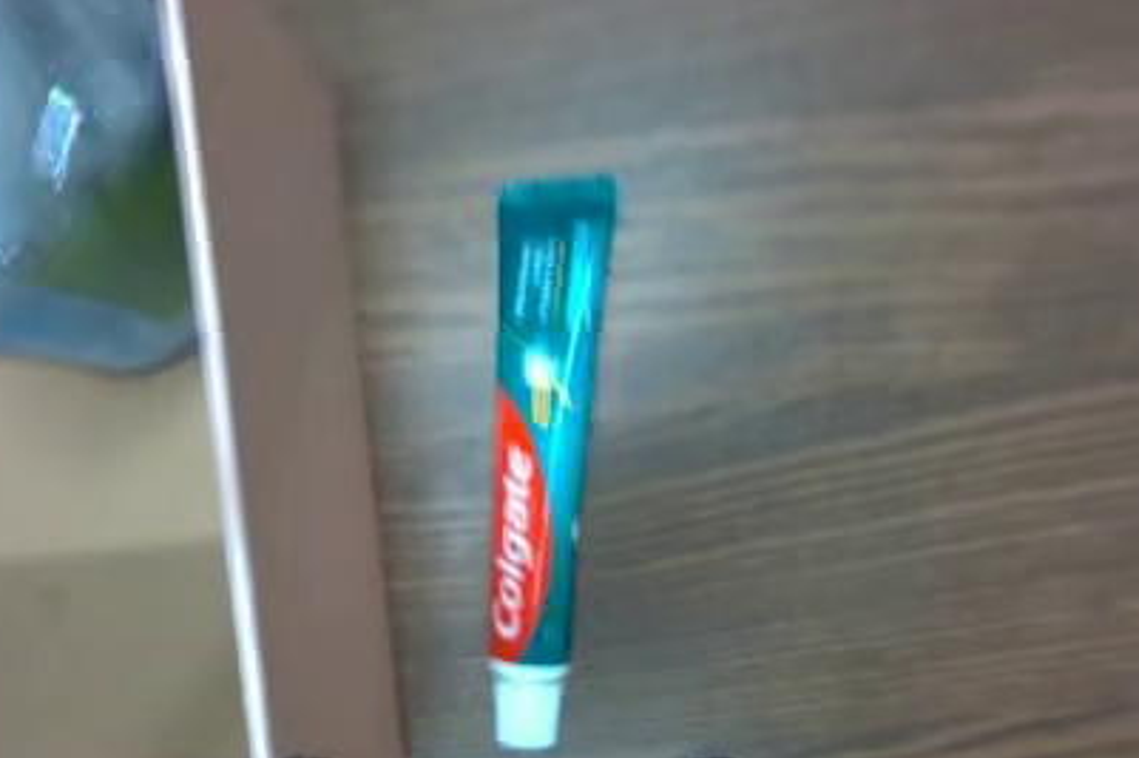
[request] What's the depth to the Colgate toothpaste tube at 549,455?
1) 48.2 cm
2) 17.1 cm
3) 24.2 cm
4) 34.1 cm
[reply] 3) 24.2 cm
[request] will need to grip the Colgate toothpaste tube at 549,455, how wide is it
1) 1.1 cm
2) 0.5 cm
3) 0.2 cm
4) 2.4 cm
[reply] 4) 2.4 cm
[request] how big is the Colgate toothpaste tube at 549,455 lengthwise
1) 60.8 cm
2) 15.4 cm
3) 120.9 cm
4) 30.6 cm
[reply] 2) 15.4 cm
